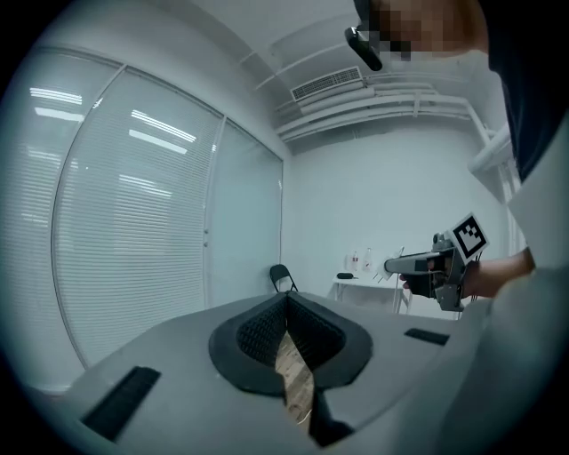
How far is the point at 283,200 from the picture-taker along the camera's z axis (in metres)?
1.971

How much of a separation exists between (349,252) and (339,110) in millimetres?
1901

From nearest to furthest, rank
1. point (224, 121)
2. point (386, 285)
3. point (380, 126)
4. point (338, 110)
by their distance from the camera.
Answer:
point (386, 285)
point (224, 121)
point (338, 110)
point (380, 126)

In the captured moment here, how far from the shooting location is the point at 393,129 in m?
1.412

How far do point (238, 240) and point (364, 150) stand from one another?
81.60 inches

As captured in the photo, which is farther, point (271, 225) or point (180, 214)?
point (271, 225)

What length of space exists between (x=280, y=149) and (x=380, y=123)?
1643 millimetres

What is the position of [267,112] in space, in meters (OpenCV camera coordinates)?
(-0.290, -1.744, 1.654)

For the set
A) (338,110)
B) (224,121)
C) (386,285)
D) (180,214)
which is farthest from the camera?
(338,110)

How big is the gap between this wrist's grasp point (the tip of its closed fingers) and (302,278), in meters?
1.979

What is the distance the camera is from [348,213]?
1710 mm

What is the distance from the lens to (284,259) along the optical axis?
77.00 inches

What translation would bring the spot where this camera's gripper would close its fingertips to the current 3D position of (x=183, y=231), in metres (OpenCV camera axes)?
(-0.777, -0.021, 0.750)

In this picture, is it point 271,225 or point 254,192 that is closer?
point 254,192

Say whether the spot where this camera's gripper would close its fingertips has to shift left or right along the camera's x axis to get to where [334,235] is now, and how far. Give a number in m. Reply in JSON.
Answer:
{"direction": "right", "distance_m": 0.656}

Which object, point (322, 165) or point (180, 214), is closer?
point (180, 214)

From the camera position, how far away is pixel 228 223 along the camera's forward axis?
1213 mm

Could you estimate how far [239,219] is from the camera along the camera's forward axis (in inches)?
52.55

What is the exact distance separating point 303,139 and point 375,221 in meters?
1.822

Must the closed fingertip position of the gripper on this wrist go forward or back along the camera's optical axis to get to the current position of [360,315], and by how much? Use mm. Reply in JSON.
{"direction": "back", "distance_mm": 50}

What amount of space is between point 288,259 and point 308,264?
30.6 centimetres

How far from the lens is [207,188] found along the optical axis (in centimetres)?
102.9

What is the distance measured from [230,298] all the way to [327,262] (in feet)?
4.254

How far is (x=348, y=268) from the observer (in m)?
1.648

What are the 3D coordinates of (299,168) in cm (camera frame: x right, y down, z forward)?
(21.5, -98.6, 212.8)

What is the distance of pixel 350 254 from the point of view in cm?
165.4

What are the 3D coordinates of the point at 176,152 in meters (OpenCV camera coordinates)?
(-0.838, -0.572, 0.774)
